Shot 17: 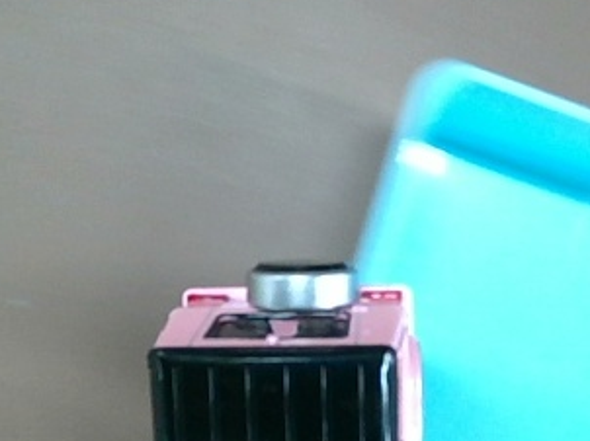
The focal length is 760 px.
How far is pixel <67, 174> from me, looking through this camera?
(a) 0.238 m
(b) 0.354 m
(b)
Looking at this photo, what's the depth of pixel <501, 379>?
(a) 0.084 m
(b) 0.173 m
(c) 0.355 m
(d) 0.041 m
(c)
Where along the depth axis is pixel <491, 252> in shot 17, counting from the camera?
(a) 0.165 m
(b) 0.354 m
(b)
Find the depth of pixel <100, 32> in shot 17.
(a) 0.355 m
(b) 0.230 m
(a)
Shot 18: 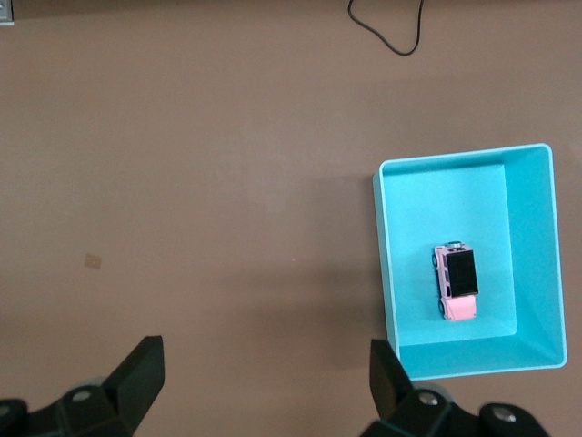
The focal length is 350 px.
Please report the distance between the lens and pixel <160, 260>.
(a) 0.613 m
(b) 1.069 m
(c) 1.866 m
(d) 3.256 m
(a)
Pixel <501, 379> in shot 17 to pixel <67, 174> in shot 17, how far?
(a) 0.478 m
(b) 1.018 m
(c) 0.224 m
(c)
